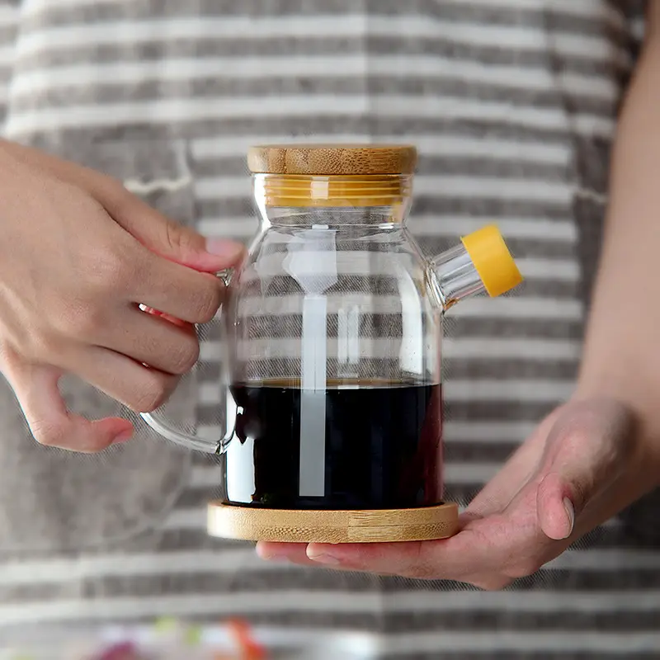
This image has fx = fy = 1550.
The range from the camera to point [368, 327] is 636 millimetres.
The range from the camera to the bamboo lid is 600 millimetres.
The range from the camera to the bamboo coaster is 603 millimetres.
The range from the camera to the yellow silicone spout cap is 617 millimetres.
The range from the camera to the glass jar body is 626 millimetres.
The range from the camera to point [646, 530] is 819 millimetres.
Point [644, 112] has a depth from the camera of 820 millimetres.
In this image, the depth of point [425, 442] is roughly 633 millimetres.
